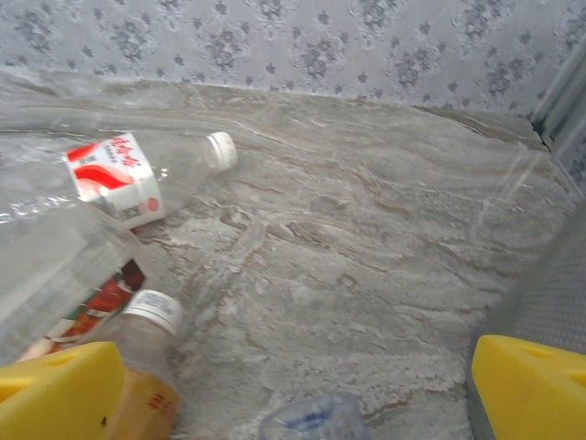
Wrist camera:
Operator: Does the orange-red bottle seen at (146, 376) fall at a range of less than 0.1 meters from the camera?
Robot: No.
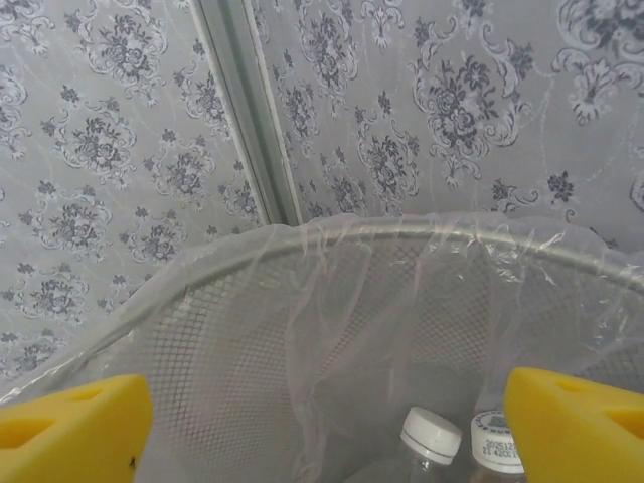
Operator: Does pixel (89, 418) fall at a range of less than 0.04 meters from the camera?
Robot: No.
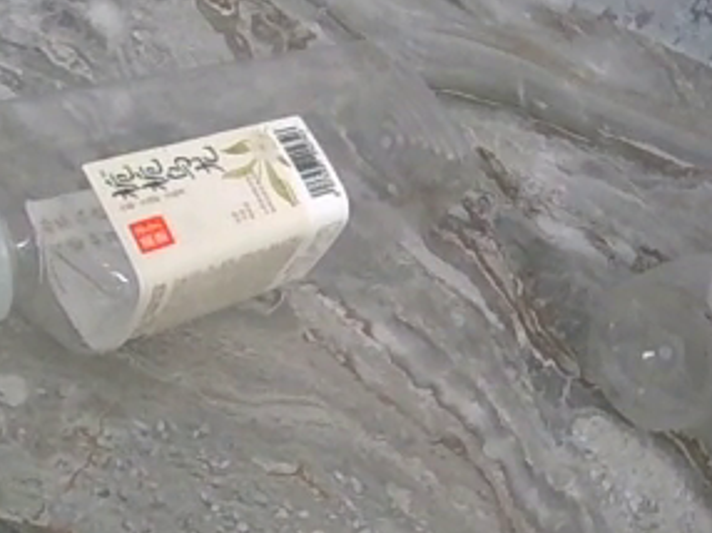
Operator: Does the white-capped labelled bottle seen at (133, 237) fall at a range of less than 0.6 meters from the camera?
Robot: Yes.
